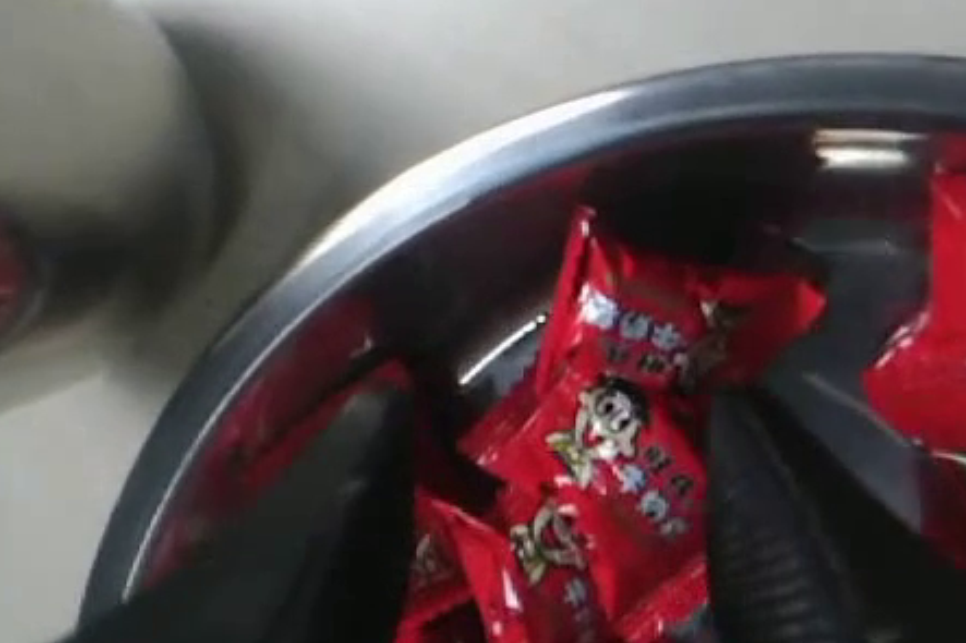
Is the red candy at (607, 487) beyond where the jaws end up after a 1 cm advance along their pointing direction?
yes

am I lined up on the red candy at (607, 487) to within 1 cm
no

